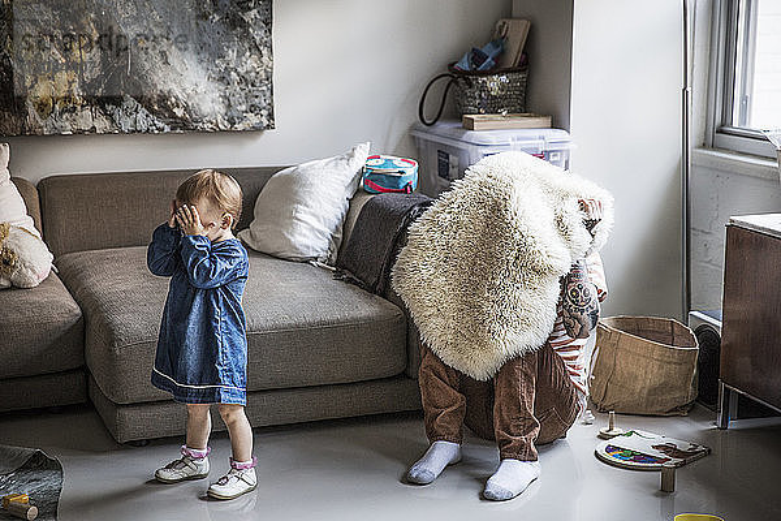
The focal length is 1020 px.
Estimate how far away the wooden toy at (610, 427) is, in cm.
321.9
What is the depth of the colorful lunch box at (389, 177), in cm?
390.0
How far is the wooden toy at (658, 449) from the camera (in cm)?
305.7
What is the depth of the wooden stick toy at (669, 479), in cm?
280.3
